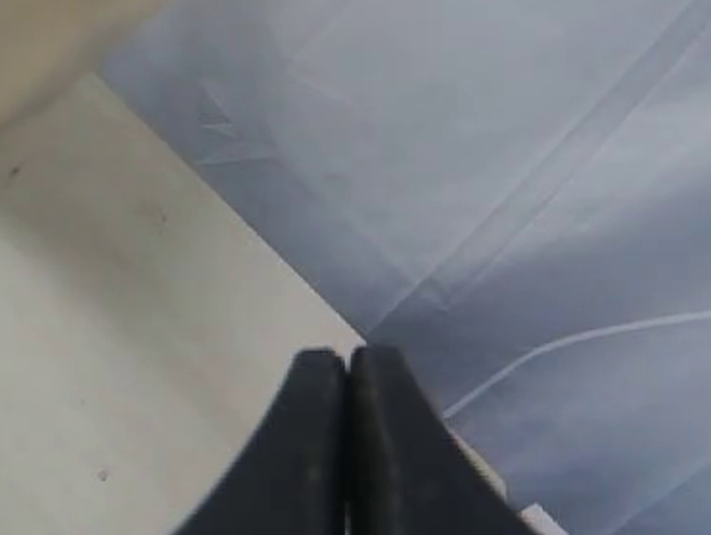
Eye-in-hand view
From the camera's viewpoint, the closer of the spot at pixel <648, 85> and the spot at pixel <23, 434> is the spot at pixel <23, 434>.
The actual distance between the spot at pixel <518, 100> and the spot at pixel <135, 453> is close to forty-seven centimetres.
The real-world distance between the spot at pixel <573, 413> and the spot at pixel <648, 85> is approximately thirty-two centimetres.
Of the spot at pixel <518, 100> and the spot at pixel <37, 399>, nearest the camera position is the spot at pixel <37, 399>.
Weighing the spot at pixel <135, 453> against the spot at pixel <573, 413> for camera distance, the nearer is the spot at pixel <135, 453>.
